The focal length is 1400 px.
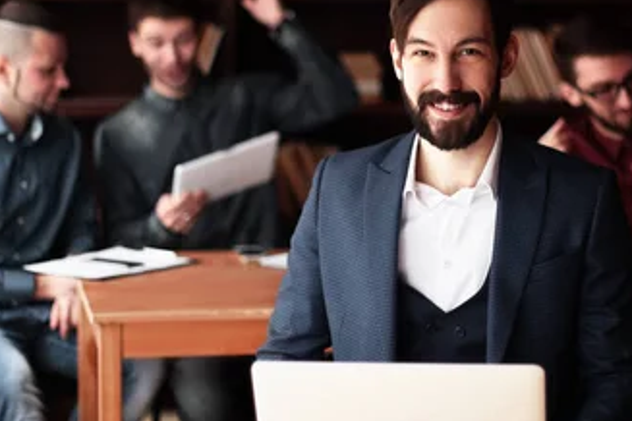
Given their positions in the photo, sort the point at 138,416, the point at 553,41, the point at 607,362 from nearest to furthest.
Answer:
the point at 607,362 → the point at 138,416 → the point at 553,41

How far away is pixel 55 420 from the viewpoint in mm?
4327

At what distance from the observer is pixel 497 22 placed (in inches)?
84.0

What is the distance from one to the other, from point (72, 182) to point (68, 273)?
24.7 inches

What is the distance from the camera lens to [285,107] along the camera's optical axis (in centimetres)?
414

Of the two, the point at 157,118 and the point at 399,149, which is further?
the point at 157,118

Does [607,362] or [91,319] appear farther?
[91,319]

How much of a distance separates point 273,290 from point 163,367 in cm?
72

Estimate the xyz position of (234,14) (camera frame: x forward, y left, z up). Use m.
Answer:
(4.21, 0.24, 0.59)

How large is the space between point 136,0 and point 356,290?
1.98 meters

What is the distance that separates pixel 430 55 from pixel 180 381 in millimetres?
1686

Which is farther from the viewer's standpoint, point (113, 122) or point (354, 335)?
point (113, 122)

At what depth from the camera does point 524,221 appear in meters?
2.12

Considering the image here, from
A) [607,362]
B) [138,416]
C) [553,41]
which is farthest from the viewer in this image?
[553,41]

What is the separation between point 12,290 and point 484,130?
1.64 metres

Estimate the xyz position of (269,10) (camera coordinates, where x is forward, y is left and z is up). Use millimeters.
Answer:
(4126, 137, 589)

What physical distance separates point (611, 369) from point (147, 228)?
6.12 ft

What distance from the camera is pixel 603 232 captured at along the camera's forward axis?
213 centimetres

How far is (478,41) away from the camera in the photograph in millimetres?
2111

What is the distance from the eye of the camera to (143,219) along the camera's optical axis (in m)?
3.84

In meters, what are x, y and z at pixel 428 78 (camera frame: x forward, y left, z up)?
(2.12, -0.17, 0.20)

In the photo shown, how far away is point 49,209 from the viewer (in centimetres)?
368

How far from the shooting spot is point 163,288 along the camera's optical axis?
119 inches
